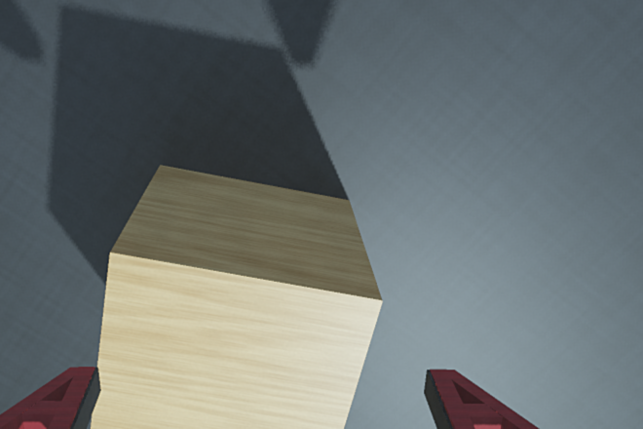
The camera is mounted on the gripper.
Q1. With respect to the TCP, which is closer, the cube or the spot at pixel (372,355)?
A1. Closest is the cube.

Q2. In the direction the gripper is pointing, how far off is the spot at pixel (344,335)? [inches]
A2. Around 0.5in forward.

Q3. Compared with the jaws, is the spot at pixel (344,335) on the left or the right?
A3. I'd say right.

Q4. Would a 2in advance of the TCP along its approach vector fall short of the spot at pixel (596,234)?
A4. yep

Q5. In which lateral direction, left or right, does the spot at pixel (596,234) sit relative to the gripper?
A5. Right, no doubt.

